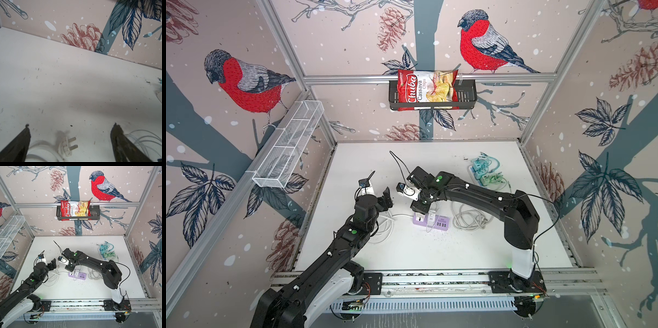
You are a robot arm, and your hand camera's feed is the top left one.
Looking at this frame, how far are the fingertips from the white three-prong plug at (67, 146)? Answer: 14.6 cm
